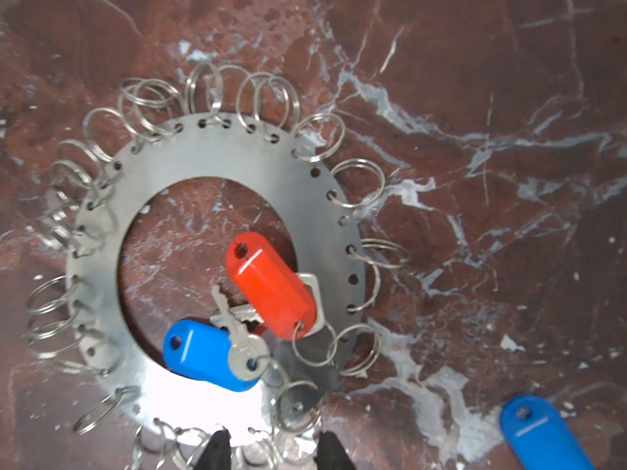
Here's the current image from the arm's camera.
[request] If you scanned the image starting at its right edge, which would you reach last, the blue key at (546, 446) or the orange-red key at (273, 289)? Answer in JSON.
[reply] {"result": "the orange-red key"}
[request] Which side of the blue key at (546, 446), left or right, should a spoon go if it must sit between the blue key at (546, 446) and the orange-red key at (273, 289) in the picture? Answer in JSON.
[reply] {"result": "left"}
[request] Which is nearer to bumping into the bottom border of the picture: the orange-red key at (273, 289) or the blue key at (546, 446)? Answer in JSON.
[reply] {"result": "the blue key"}
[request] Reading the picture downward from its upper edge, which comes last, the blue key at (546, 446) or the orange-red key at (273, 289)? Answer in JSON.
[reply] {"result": "the blue key"}
